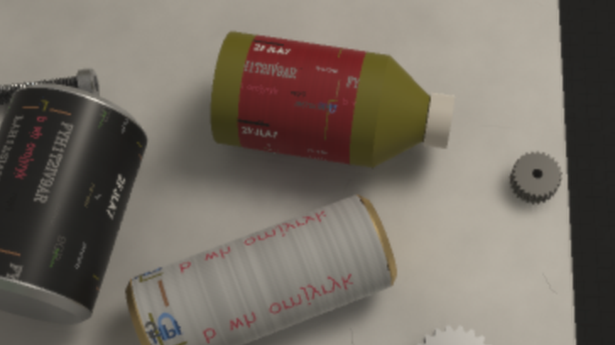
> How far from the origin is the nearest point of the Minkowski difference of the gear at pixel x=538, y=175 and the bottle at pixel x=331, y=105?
around 4.1 centimetres
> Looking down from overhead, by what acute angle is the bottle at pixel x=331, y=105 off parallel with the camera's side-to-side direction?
around 11 degrees
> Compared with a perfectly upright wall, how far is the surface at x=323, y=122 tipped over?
around 44 degrees
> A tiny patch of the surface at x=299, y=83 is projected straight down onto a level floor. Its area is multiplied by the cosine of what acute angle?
around 12 degrees
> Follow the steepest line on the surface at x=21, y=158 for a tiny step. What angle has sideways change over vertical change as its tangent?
around 79 degrees
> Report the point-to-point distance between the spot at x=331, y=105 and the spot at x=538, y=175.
around 13.2 centimetres
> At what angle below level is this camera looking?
around 66 degrees
